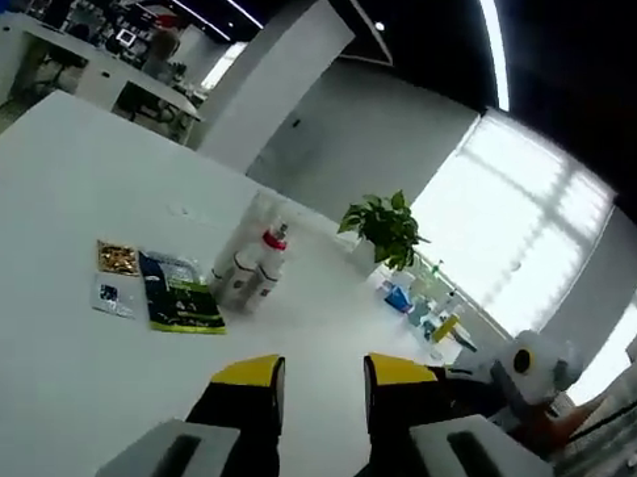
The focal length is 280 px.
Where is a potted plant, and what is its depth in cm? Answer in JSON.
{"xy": [385, 225], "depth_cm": 116.6}
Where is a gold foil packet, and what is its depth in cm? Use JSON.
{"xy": [117, 259], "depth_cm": 31.3}
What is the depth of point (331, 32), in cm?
245.8
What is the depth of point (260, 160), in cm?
380.1
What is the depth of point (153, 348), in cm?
24.9
